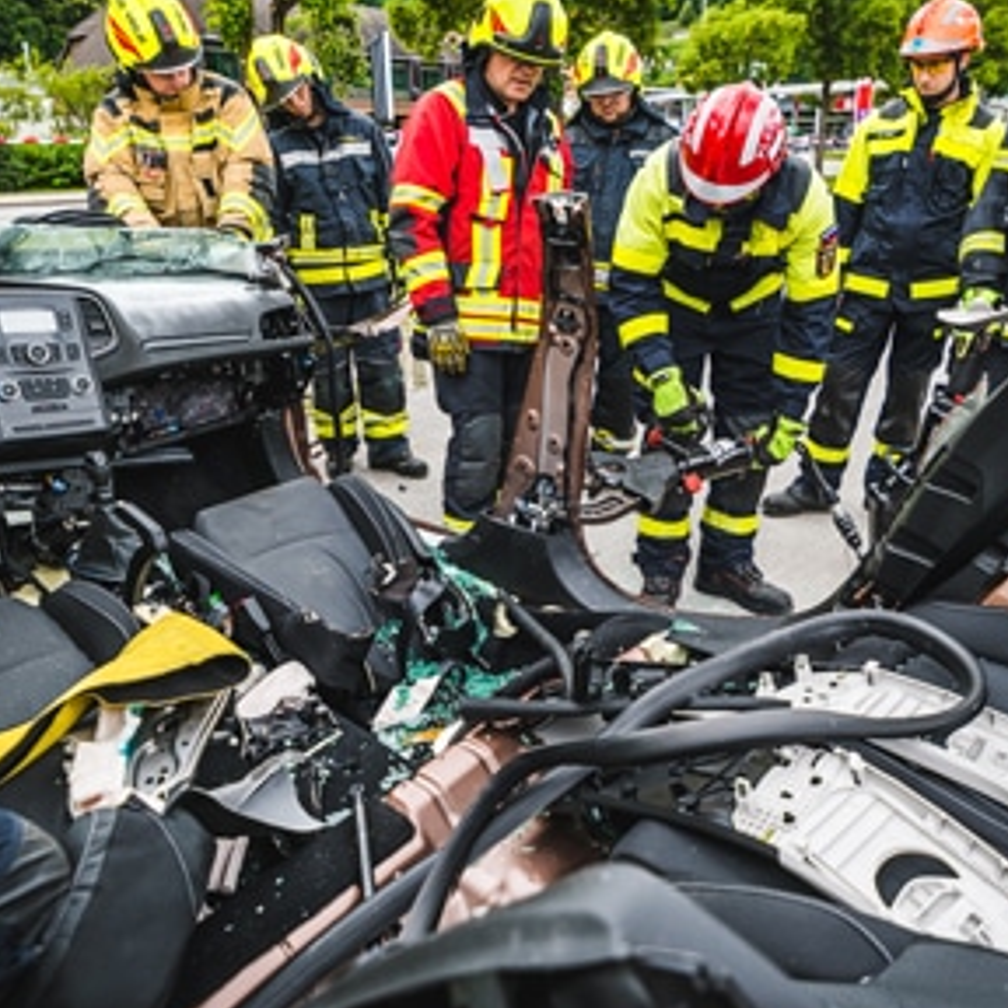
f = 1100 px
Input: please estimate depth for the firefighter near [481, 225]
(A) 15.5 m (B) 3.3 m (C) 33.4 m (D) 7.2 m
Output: B
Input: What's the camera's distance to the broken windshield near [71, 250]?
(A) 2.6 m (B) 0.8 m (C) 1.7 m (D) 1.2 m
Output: A
